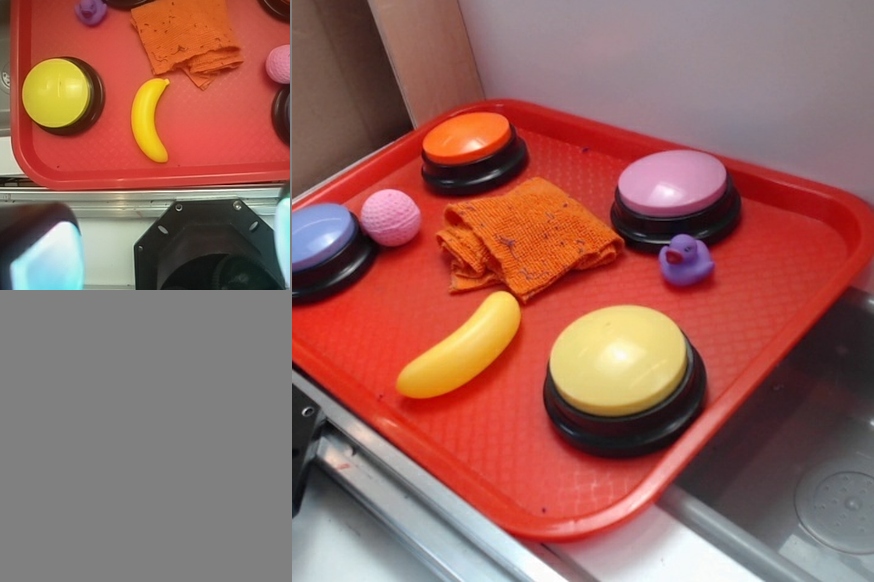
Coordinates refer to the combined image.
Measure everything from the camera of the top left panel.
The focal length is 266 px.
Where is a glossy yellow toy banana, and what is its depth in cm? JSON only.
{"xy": [149, 119], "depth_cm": 27.2}
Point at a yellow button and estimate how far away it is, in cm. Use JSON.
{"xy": [57, 92], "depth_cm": 25.3}
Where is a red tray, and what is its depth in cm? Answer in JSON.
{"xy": [204, 159], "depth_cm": 28.4}
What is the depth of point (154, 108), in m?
0.278
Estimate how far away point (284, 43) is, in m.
0.291
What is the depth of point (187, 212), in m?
0.262
